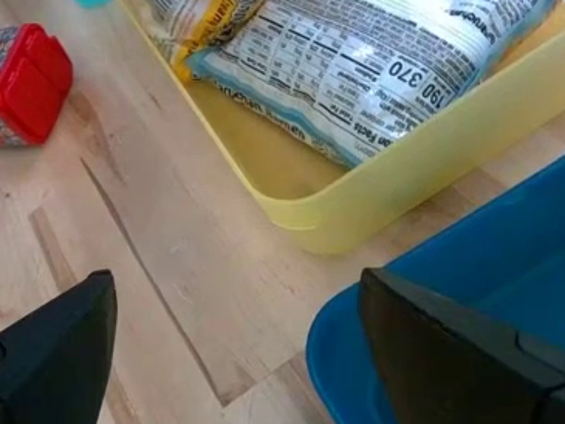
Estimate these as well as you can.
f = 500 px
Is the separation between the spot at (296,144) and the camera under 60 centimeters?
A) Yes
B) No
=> A) Yes
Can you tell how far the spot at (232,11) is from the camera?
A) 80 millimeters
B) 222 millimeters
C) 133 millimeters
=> B) 222 millimeters
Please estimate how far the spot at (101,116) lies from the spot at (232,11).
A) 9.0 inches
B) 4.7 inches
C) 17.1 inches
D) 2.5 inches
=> B) 4.7 inches
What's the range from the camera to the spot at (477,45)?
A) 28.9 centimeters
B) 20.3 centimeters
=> B) 20.3 centimeters
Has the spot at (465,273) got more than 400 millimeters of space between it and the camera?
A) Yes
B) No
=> B) No
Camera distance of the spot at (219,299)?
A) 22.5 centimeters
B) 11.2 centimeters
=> A) 22.5 centimeters
